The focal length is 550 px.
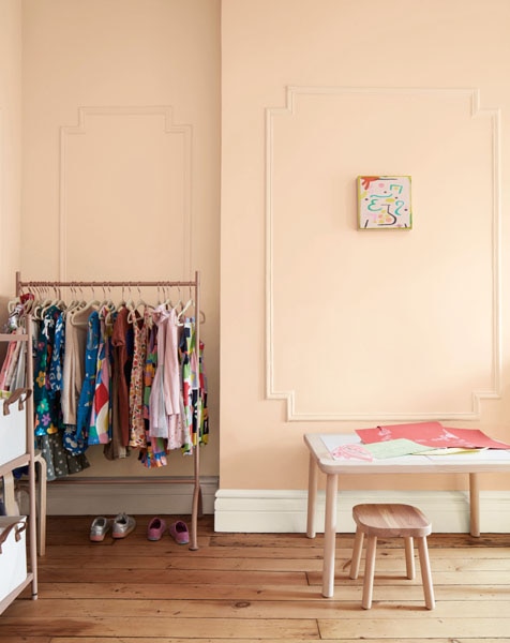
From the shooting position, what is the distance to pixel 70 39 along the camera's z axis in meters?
3.37

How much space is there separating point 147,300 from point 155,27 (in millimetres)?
1689

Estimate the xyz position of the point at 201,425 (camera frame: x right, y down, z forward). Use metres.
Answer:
(-0.30, 0.60, 3.13)

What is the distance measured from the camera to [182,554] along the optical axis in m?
2.80

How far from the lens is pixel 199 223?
338 cm

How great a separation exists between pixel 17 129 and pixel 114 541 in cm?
248

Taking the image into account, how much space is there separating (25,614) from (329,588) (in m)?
1.26

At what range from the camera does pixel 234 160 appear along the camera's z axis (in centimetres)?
316

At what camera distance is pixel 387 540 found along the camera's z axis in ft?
9.76

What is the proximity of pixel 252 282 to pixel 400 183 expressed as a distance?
102 cm

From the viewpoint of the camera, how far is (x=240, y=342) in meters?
3.15

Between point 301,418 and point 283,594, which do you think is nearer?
point 283,594

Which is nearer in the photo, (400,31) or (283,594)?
(283,594)

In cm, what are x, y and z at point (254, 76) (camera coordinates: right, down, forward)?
(0, -141, 316)

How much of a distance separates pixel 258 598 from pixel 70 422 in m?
1.31

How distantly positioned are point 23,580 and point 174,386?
1.07 m

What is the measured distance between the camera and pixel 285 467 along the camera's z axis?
3.13 metres

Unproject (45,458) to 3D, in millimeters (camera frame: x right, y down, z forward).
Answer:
(-1132, 738, 2955)

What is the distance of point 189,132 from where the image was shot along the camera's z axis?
3383 millimetres

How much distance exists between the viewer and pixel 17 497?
110 inches

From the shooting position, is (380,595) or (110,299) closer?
(380,595)
